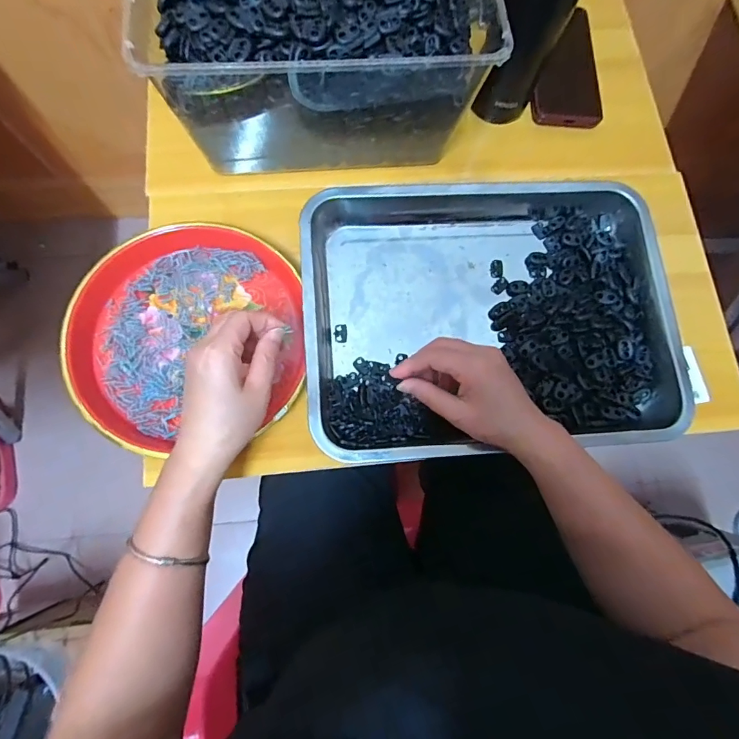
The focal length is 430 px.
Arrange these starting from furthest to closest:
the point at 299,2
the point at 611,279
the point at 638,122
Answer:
the point at 638,122
the point at 611,279
the point at 299,2

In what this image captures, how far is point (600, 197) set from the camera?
18.42 inches

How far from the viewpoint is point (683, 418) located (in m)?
0.411

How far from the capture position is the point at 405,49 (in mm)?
368

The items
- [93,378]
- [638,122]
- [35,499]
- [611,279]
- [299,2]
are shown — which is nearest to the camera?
[299,2]

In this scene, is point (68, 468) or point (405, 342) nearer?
point (405, 342)

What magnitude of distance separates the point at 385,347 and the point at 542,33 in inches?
13.29

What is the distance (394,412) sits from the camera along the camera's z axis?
1.331 ft

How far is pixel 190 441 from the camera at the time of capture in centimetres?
29.5

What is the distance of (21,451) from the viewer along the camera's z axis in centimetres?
89.3

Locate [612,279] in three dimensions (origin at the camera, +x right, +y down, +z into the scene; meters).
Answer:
(0.256, -0.095, 0.448)

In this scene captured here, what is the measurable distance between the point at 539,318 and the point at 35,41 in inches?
34.43

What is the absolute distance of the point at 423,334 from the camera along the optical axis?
43.8cm

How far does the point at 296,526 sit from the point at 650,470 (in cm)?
96.4

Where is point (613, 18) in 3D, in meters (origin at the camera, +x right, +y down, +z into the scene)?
(0.343, -0.494, 0.600)

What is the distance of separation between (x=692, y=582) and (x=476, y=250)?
355 mm

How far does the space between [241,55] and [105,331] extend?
27.4cm

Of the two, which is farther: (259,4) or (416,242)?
(416,242)

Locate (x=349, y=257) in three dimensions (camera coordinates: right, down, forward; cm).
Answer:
(-2.1, -11.8, 45.0)

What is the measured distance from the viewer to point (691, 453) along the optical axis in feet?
5.021

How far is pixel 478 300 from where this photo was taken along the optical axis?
1.488ft

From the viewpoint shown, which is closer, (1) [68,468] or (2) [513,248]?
(2) [513,248]

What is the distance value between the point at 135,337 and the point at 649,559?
0.492m
